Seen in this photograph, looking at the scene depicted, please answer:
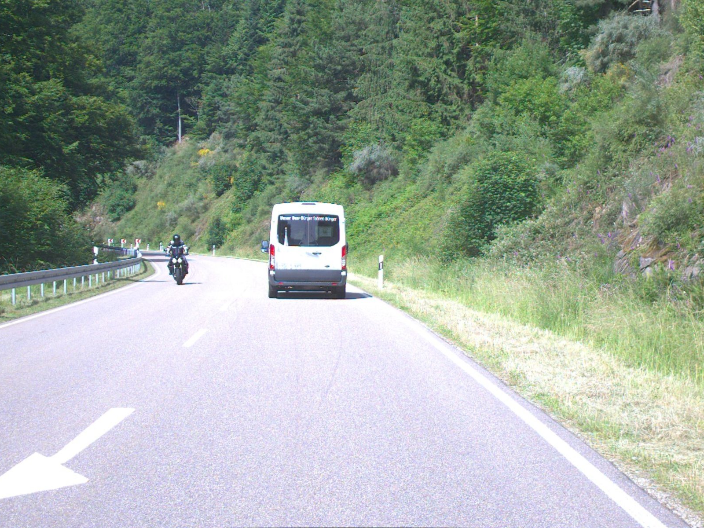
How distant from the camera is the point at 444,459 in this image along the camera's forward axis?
10629mm

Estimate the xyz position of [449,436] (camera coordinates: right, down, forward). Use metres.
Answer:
(0.77, 1.34, 11.79)

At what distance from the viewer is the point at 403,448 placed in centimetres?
1110

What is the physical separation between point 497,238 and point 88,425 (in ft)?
131

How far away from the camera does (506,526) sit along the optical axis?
8.04 meters

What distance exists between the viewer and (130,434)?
38.7 feet

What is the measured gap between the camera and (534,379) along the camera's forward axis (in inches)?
639

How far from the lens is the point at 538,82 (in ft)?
230

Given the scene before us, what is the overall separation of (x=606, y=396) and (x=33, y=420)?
5.27 metres

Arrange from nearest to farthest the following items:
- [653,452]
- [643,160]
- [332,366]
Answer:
[653,452] → [332,366] → [643,160]

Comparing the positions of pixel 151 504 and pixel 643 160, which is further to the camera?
pixel 643 160

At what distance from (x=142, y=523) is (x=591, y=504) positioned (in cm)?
262

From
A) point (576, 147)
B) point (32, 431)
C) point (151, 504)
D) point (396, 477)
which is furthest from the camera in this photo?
point (576, 147)

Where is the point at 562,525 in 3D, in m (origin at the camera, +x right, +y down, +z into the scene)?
(1.14, 1.41, 8.17)

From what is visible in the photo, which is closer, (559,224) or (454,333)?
(454,333)

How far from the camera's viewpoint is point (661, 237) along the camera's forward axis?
33.8 meters

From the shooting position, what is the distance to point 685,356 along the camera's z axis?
55.7ft

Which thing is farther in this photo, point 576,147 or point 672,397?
point 576,147

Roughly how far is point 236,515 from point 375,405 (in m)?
5.57

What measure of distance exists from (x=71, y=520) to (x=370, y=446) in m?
3.53

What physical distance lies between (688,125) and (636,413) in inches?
1309

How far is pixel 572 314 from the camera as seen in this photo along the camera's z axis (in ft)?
83.8

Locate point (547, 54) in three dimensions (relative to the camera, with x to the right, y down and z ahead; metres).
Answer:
(9.81, -10.44, 75.56)
